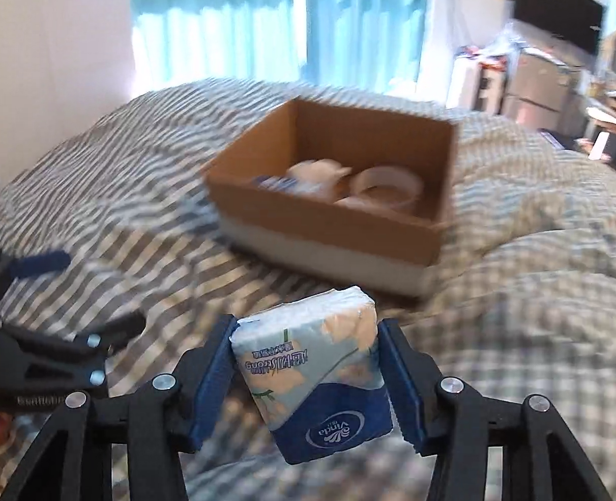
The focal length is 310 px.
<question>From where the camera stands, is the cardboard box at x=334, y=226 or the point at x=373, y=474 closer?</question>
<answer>The point at x=373, y=474</answer>
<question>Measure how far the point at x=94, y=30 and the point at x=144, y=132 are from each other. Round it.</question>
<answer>0.53m</answer>
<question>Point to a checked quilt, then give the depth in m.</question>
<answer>x=538, y=333, 0.18m</answer>
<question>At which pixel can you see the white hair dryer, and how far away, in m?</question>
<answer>Not in the image</answer>
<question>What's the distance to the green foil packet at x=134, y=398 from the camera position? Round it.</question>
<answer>Green foil packet not visible</answer>
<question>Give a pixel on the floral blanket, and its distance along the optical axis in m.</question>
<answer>No floral blanket in view</answer>
